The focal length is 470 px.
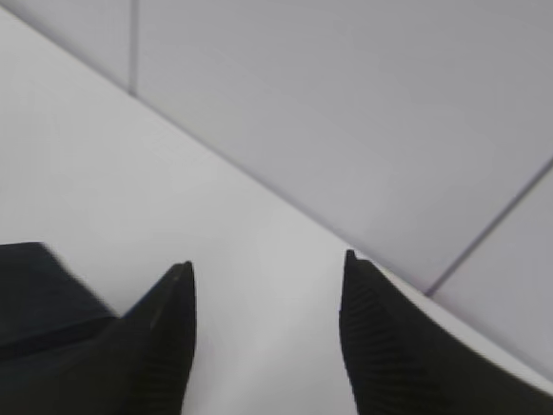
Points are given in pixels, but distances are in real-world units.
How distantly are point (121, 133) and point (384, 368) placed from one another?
46.8cm

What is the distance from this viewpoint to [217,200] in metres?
0.472

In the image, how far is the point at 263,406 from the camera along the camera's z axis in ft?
1.170

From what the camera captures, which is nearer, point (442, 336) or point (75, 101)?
point (442, 336)

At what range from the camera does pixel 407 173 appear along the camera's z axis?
0.393m

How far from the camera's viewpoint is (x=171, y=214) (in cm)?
44.9

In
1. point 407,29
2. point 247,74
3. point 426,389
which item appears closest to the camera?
point 426,389

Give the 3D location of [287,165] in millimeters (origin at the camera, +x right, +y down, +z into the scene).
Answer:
(11, -42, 465)

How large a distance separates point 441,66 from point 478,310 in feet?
0.778

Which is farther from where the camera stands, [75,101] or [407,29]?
[75,101]

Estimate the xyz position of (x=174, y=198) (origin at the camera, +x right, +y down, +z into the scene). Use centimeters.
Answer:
(-10.1, -0.9, 46.2)

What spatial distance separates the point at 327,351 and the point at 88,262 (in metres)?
0.215

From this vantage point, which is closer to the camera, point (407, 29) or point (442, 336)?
point (442, 336)

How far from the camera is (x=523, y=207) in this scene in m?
0.359

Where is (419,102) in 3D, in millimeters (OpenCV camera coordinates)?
(107, -79, 351)

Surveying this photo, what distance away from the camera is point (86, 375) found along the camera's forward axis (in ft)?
0.234

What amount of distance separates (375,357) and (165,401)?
0.042 meters

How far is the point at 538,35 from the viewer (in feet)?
0.937

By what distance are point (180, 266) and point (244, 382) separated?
10.99 inches

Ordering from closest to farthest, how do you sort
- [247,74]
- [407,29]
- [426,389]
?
[426,389] < [407,29] < [247,74]

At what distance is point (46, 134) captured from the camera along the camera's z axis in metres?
0.480

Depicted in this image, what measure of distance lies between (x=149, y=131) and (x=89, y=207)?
0.120 meters

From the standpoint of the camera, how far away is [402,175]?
398 millimetres
